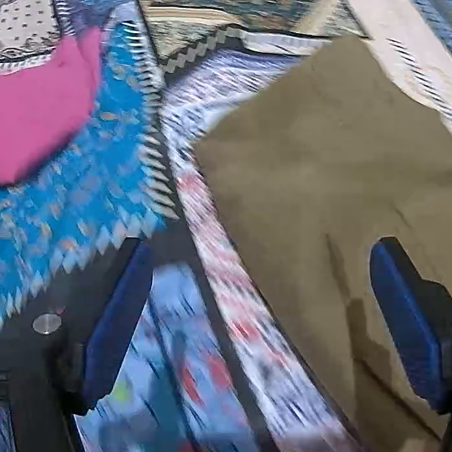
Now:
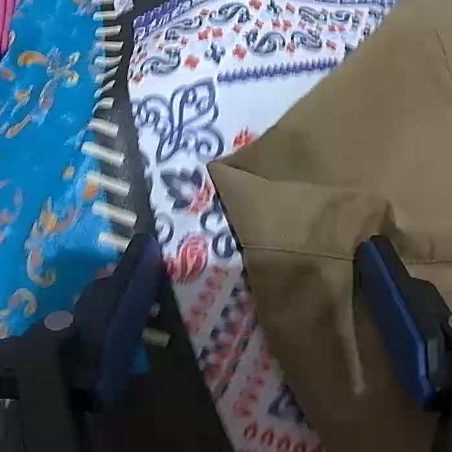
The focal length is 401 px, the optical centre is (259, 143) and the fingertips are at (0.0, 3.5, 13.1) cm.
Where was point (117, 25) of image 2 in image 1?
[157, 95]
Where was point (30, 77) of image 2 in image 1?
[109, 126]
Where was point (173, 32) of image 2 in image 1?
[183, 91]
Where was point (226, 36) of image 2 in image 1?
[206, 88]
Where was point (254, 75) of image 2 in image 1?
[222, 105]
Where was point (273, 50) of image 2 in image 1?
[232, 93]
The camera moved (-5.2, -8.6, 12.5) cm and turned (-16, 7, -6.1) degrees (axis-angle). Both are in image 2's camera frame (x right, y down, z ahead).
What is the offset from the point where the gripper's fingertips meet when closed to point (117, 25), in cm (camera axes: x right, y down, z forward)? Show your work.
Same point in image 1: (157, 95)
Lens distortion: large, but it mostly cancels out here
With the camera's turn undone = (157, 95) rotated by (16, -7, 6.1) degrees = (105, -46)
Disparity in y = -46 − 25 = -71 px
Pixels from centre = -46 − 143 = -189 px
Depth = (focal length × move down − pixels from centre × move ahead) ÷ disparity = (401 × (-8.6) − (-189) × 12.5) ÷ (-71) = (-3448.6 − (-2362.5)) ÷ (-71) = -1086.1 ÷ (-71) = 15.3 cm
Right of the camera ≈ -5.9 cm
Down from the camera ≈ -4.9 cm
From the fingertips = (right, down, depth) − fingertips = (-5.9, -4.9, 15.3) − (0.0, 3.5, 13.1) = (-5.9, -8.4, 2.2) cm
Would closing now pinch that exact spot? no
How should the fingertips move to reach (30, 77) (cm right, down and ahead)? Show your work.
Same point in image 1: (109, 126)
Lens distortion: large, but it mostly cancels out here
With the camera's turn undone = (109, 126) rotated by (16, -7, 6.1) degrees = (48, -16)
Disparity in y = -16 − 77 = -93 px
Pixels from centre = -16 − 143 = -159 px
Depth = (focal length × move down − pixels from centre × move ahead) ÷ disparity = (401 × (-8.6) − (-159) × 12.5) ÷ (-93) = (-3448.6 − (-1987.5)) ÷ (-93) = -1461.1 ÷ (-93) = 15.7 cm
Right of the camera ≈ -10.3 cm
Down from the camera ≈ -3.0 cm
From the fingertips = (right, down, depth) − fingertips = (-10.3, -3.0, 15.7) − (0.0, 3.5, 13.1) = (-10.3, -6.5, 2.6) cm
Would closing now pinch that exact spot? no
